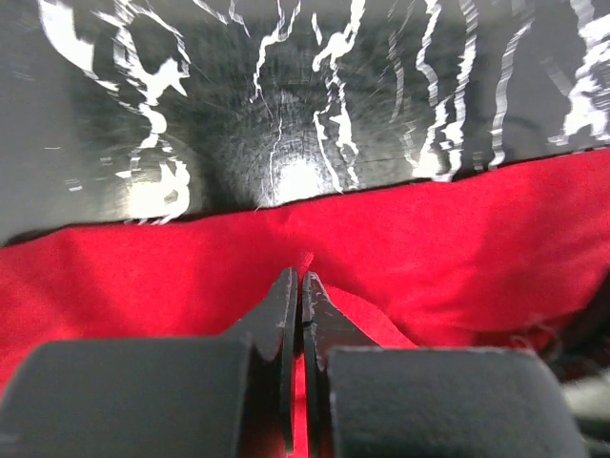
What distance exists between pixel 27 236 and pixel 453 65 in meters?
0.228

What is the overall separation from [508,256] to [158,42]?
0.229 meters

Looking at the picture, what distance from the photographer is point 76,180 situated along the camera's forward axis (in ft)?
0.551

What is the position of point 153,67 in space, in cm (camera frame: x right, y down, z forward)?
(-6.7, -7.3, 16.2)

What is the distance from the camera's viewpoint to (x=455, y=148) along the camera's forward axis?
21.1 centimetres

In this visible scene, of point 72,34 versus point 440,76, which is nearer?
point 72,34

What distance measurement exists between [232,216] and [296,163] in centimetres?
4.2

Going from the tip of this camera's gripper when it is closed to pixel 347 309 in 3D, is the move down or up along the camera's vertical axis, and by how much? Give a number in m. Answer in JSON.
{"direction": "down", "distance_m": 0.023}

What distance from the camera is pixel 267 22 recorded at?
0.168 m

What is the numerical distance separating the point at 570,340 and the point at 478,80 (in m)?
0.151

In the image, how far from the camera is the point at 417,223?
0.694 feet

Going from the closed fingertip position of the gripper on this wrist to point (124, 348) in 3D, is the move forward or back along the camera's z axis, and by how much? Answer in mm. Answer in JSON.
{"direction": "back", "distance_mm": 116}

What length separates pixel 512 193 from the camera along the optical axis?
22.4cm

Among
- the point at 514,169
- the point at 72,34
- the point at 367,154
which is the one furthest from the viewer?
the point at 514,169

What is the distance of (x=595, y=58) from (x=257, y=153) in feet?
0.679

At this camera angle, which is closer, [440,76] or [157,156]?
[157,156]

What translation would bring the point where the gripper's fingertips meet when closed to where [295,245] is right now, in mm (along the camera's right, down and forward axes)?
(-4, -12, 47)

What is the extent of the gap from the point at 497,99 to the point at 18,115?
0.779 feet

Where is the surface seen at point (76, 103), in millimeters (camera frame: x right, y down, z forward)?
(-99, -56, 159)

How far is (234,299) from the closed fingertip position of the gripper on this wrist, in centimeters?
6.1

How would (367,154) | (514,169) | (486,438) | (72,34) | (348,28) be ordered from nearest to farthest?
(486,438) → (72,34) → (348,28) → (367,154) → (514,169)

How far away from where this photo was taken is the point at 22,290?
0.171 metres

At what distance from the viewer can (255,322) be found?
0.303ft

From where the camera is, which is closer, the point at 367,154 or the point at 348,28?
the point at 348,28

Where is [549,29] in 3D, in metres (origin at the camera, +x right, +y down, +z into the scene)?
(0.135, -0.113, 0.204)

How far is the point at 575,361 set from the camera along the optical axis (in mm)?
191

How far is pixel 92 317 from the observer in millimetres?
179
